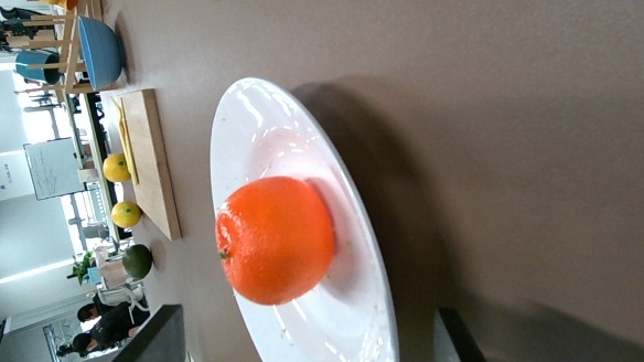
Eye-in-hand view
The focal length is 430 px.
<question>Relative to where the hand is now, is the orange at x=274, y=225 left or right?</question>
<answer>left</answer>
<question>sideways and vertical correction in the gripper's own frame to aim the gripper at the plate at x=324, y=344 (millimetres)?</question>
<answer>right 1 mm / down 71 mm</answer>
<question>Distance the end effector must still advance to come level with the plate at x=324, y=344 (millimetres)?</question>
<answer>approx. 104 mm</answer>
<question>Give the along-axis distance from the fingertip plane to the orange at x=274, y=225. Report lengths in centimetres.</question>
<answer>approx. 7.0 cm</answer>
